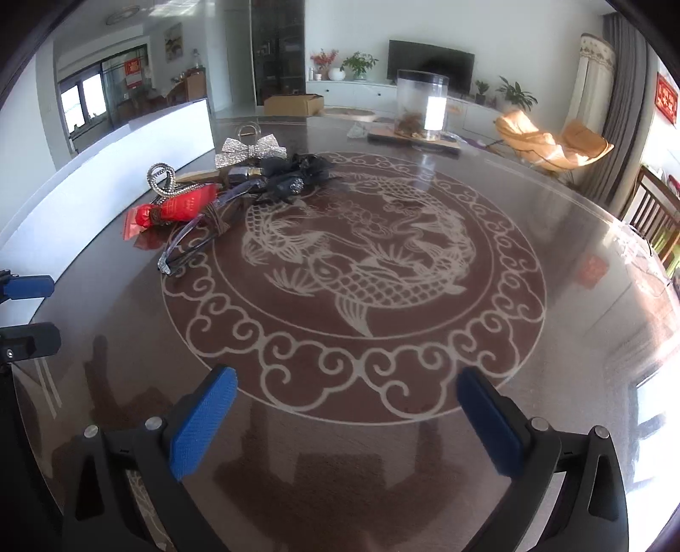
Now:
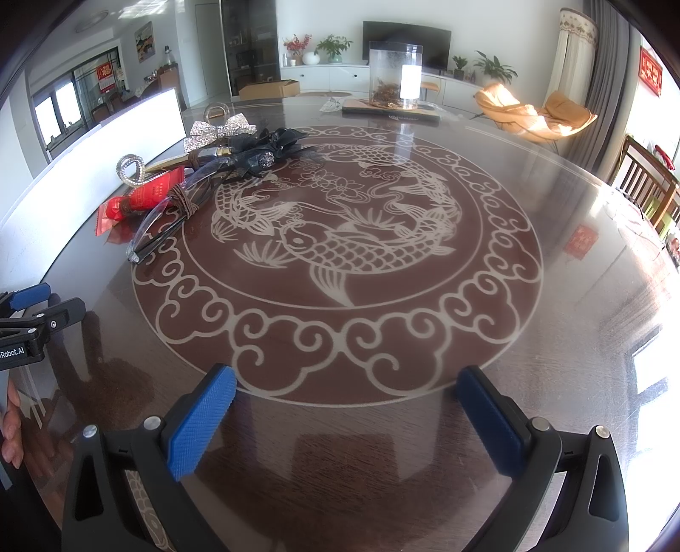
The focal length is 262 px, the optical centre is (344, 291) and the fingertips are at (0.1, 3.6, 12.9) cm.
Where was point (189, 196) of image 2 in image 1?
[219, 213]
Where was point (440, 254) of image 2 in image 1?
[453, 292]
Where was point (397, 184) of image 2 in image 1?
[418, 221]
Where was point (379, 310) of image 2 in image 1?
[395, 341]
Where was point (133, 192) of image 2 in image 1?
[162, 201]
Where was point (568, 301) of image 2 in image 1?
[567, 340]
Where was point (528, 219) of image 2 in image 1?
[537, 259]
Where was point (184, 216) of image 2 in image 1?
[215, 233]
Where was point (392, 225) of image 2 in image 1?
[411, 262]
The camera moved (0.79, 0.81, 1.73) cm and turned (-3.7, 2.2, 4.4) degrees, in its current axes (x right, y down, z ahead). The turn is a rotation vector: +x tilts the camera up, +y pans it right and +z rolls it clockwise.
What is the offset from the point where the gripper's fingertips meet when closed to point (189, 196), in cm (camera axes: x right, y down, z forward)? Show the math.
Match in image 1: (219, 213)
Lens distortion: too large to triangulate
Depth ≈ 21.3 cm
Right of the camera ≈ -15.3 cm
Down from the camera ≈ -9.4 cm
From the fingertips = (right, down, depth) - fingertips = (-15.3, -9.4, 21.3) - (0.1, 3.6, 12.9) = (-15.4, -13.0, 8.4) cm
Between the fingers? no
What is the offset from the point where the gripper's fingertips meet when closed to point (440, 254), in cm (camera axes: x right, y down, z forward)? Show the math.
Match in image 1: (453, 292)
Lens distortion: too large to triangulate
Depth ≈ 16.4 cm
Right of the camera ≈ 6.4 cm
Down from the camera ≈ -2.5 cm
From the fingertips = (right, down, depth) - fingertips = (6.4, -2.5, 16.4) - (0.1, 3.6, 12.9) = (6.3, -6.1, 3.5) cm
Between the fingers? no
